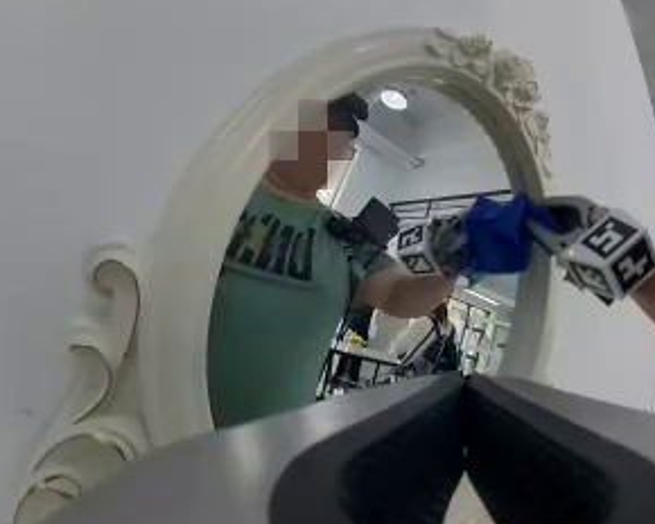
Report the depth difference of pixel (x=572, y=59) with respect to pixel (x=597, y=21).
Something like -100 millimeters.
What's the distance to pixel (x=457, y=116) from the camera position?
About 414 millimeters.
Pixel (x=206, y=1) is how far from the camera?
It's roughly 255 millimeters from the lens.
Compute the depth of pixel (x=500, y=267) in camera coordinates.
It's 435 millimeters away.
